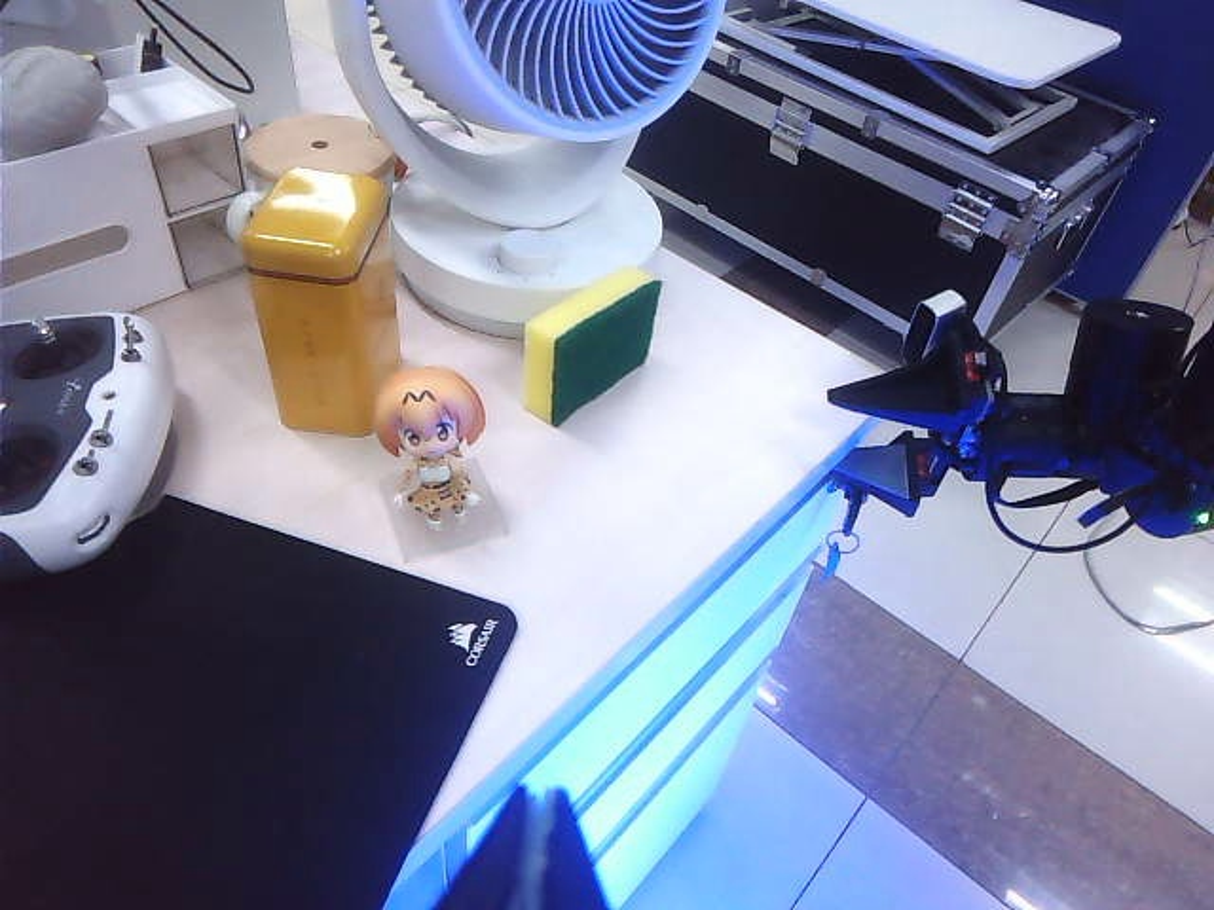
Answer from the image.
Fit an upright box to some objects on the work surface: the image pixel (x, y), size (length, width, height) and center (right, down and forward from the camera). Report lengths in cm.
1. anime figurine: [423, 416], [5.0, 3.6, 9.9], [-9.4, 0.5, 46.1] cm

